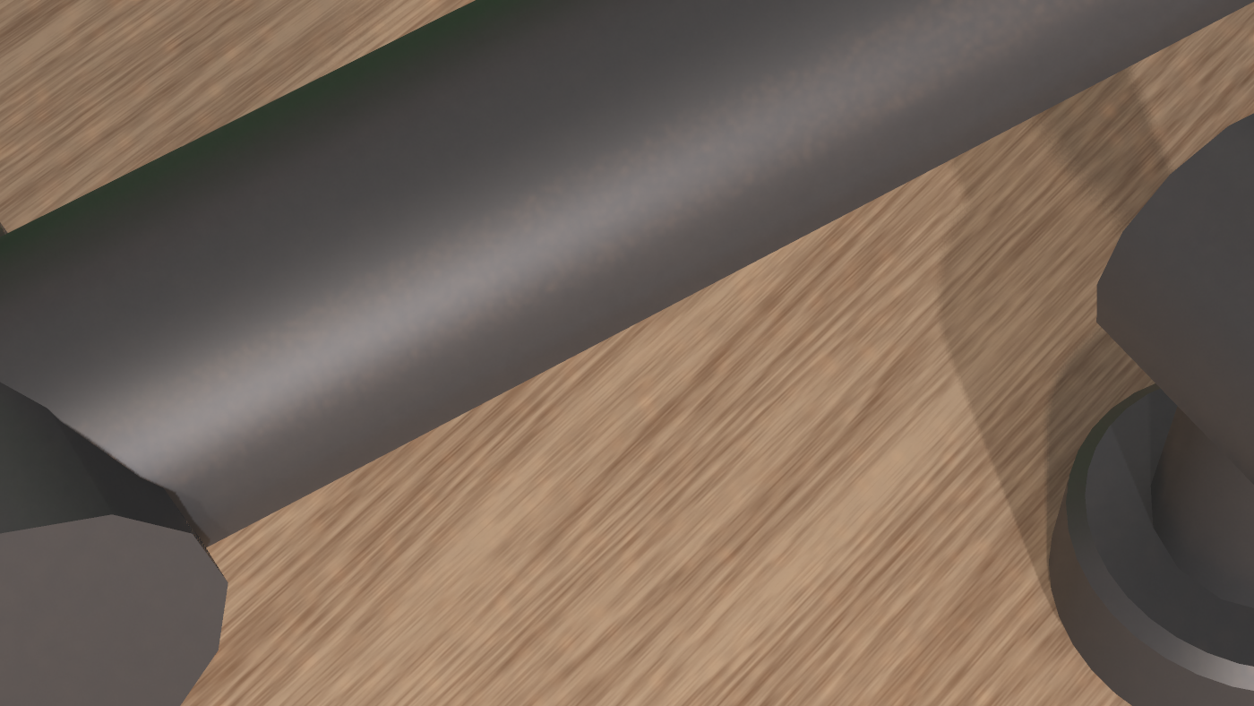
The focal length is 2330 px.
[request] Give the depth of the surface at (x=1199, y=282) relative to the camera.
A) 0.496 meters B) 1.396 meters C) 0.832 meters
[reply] A) 0.496 meters
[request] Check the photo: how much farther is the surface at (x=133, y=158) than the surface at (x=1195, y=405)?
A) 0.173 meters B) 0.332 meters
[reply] A) 0.173 meters
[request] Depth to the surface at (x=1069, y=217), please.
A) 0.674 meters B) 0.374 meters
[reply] A) 0.674 meters
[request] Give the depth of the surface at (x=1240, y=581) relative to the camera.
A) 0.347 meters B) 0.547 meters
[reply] B) 0.547 meters
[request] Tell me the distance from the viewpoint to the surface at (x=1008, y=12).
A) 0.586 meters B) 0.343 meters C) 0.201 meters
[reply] B) 0.343 meters
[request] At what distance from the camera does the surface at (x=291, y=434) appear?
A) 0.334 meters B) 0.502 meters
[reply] A) 0.334 meters
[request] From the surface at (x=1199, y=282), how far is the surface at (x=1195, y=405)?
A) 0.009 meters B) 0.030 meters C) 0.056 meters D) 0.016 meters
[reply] B) 0.030 meters
